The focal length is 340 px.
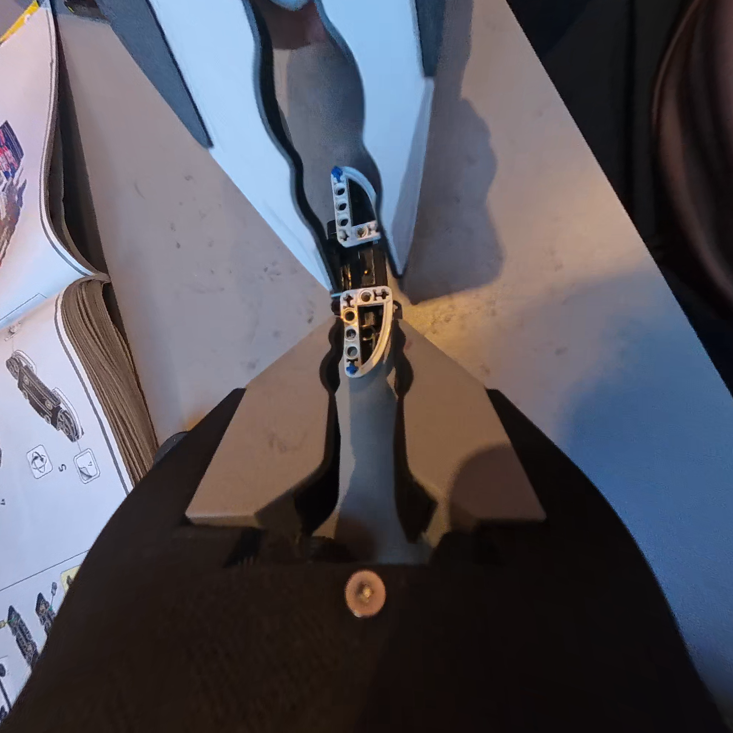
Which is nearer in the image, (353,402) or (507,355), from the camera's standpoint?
(507,355)

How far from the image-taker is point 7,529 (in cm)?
21.2

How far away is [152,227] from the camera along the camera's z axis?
21.6 cm

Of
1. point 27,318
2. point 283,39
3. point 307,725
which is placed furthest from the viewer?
point 27,318

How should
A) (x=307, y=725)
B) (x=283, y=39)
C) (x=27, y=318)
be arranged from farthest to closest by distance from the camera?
(x=27, y=318)
(x=283, y=39)
(x=307, y=725)

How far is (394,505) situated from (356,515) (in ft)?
0.064

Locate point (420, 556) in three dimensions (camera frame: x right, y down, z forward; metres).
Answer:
(0.024, 0.084, 0.154)

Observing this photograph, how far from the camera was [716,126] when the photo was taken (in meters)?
0.161

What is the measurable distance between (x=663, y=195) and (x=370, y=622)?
27.9 cm

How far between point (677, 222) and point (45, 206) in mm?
374

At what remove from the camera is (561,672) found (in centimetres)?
4.4

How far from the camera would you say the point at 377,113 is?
0.103 meters

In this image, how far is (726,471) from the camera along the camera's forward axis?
0.122m

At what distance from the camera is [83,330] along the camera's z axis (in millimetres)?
192

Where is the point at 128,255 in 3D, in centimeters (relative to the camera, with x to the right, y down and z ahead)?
(-15.3, -7.2, 22.1)

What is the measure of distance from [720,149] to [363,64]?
18.7 centimetres

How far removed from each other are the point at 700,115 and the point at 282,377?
0.245m

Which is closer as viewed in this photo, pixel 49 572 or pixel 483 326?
pixel 483 326

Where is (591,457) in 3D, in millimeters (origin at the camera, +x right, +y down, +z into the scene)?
(89, 36, 136)

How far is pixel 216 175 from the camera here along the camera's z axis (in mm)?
203

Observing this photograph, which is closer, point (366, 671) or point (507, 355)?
point (366, 671)

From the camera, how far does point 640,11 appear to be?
0.203m

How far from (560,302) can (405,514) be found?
11.4 centimetres
